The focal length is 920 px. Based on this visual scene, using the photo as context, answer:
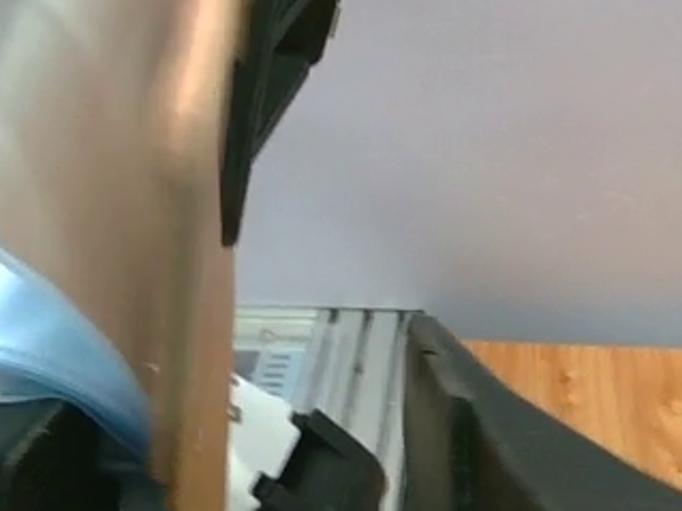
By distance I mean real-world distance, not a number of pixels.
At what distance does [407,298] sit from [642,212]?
19.7 centimetres

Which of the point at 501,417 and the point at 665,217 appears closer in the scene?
the point at 501,417

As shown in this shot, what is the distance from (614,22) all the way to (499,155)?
0.129 meters

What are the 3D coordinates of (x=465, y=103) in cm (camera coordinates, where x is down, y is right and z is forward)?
(-11.3, 9.2, 68.3)

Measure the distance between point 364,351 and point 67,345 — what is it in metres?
0.659

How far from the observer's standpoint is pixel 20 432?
93 mm

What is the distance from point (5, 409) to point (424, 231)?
2.171 ft

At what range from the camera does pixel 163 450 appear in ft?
0.416

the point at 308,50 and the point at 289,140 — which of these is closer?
the point at 308,50

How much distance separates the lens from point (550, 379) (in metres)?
0.718

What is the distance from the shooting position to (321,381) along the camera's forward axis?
74.1 centimetres

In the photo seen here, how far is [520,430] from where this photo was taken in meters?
0.096

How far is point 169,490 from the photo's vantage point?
129 millimetres

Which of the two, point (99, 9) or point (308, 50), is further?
point (308, 50)

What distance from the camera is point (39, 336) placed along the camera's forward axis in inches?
4.39

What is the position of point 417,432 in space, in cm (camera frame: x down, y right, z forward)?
(2.4, 1.0, 12.8)

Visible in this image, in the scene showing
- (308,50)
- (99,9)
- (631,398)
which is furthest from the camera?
(631,398)

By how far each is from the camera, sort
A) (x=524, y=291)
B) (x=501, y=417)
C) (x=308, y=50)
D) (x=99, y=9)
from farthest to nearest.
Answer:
(x=524, y=291), (x=308, y=50), (x=99, y=9), (x=501, y=417)

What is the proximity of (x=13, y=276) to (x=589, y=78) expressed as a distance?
0.594m

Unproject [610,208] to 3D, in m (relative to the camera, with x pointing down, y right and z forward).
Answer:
(-0.037, 0.206, 0.711)

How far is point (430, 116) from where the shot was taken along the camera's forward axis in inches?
27.30

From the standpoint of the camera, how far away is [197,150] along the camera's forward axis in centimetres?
12.9

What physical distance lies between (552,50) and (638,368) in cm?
25.4
